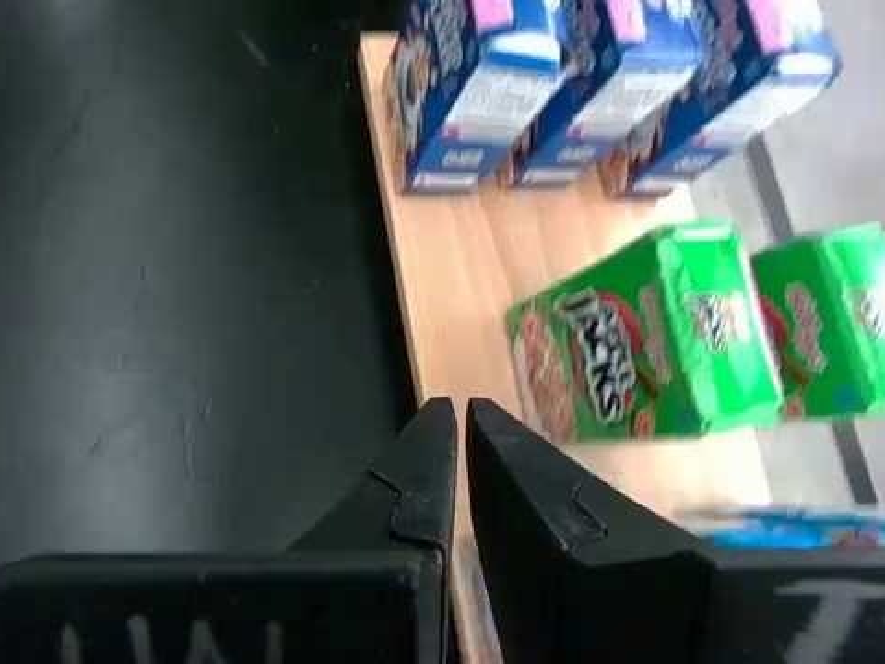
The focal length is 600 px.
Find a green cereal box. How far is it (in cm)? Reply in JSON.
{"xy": [637, 340], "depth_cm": 23.0}
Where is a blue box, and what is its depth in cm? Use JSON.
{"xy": [773, 58], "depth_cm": 24.6}
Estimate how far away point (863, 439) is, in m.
1.461
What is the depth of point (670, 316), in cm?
21.0
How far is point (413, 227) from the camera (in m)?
0.323
